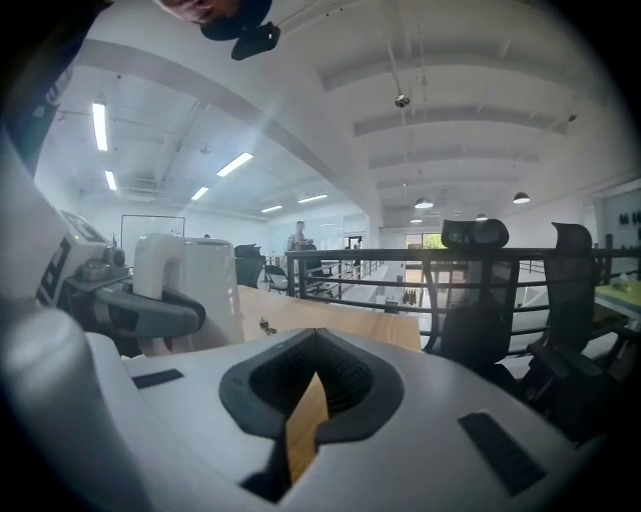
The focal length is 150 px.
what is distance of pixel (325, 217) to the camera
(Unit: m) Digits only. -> 5.59
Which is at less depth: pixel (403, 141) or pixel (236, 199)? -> pixel (403, 141)
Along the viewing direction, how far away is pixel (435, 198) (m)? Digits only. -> 4.62
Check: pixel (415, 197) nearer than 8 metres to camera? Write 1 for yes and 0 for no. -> 1
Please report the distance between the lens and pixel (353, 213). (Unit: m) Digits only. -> 5.27
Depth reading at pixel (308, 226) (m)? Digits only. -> 5.82
